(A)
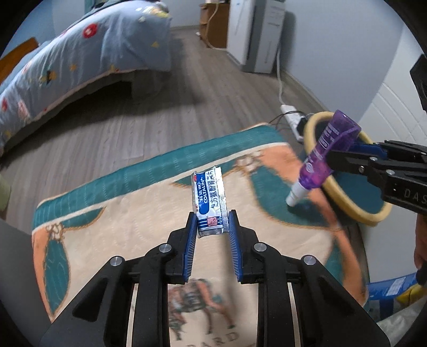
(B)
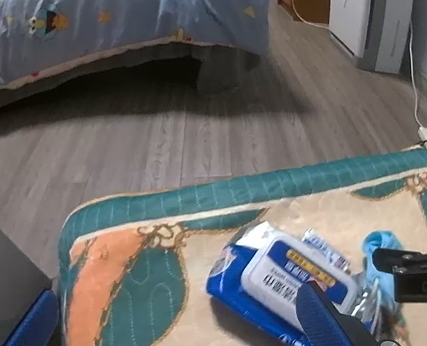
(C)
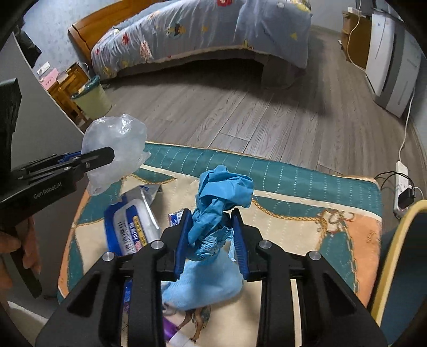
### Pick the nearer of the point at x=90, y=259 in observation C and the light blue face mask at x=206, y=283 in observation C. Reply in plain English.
Looks like the light blue face mask at x=206, y=283 in observation C.

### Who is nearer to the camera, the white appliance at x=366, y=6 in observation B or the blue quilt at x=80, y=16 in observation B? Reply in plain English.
The blue quilt is closer.

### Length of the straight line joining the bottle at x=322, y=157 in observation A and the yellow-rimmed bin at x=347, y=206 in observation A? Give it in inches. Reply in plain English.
approx 4.8 in

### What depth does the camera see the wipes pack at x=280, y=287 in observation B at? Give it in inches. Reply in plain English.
The camera is 8.7 in from the wipes pack at x=280, y=287 in observation B.

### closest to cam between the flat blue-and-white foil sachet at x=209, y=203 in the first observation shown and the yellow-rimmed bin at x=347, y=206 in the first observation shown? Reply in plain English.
The flat blue-and-white foil sachet.

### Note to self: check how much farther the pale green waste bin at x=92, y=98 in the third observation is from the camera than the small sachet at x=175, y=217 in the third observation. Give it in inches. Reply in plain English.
Around 24.2 in, I think.

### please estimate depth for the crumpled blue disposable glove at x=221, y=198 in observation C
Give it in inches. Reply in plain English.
I'd say 4.0 in.

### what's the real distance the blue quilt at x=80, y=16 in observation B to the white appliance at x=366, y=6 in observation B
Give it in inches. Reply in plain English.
My estimate is 40.0 in.

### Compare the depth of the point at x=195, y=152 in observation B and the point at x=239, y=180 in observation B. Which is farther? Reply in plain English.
The point at x=195, y=152 in observation B, by depth.

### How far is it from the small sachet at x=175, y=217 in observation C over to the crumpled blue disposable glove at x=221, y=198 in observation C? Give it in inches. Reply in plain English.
About 4.4 in.

